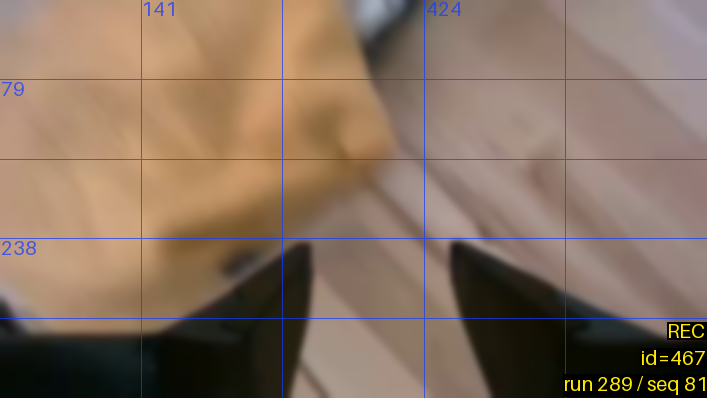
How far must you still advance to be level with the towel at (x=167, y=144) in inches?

Moving straight along its axis, the tool tip reaches the level of the towel at (x=167, y=144) after 2.8 inches.

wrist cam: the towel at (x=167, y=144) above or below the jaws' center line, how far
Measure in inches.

In the gripper's frame, the towel at (x=167, y=144) sits relative to its pointing line, up or down, at 0.8 inches up.

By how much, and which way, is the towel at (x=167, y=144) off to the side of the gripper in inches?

The lateral move that lines the hand up with the towel at (x=167, y=144) is 3.9 inches to the left.

